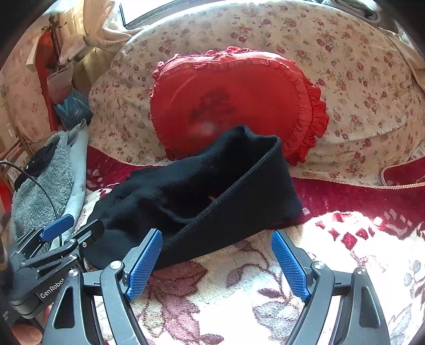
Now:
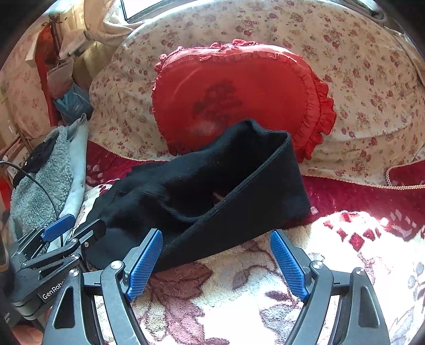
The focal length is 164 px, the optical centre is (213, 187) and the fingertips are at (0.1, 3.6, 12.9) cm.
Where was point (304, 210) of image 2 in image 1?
[295, 211]
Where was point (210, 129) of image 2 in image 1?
[205, 135]
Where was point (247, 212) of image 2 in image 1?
[239, 212]
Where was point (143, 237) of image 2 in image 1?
[142, 238]
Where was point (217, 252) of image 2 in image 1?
[212, 251]
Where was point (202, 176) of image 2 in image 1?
[198, 180]
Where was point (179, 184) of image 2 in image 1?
[176, 187]
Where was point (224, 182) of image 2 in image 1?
[219, 185]
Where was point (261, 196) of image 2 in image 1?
[252, 197]
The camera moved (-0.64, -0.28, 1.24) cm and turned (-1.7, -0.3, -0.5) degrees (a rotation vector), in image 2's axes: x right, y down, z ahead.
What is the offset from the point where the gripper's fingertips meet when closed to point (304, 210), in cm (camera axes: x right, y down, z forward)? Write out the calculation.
In image 1: (295, 211)
Lens distortion: too large to triangulate
Depth: about 18.7 cm
Right of the camera: about 11.7 cm
Down from the camera: about 2.8 cm
From the fingertips = (right, down, depth) - fingertips = (11.7, 2.8, 18.7) - (0.1, 3.6, 12.9) = (11.6, -0.8, 5.8) cm
Between the fingers? no
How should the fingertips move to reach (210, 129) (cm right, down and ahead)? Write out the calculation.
In image 1: (205, 135)
Lens distortion: small
Without the rotation = (205, 135) rotated by (1.7, 0.3, 0.5) degrees = (206, 130)
Disparity in x = 206 - 210 = -4 px, too small to triangulate
Depth: about 31.5 cm
Right of the camera: about -0.7 cm
Down from the camera: about -11.8 cm
From the fingertips = (right, down, depth) - fingertips = (-0.7, -11.8, 31.5) - (0.1, 3.6, 12.9) = (-0.8, -15.4, 18.6) cm
Between the fingers? no
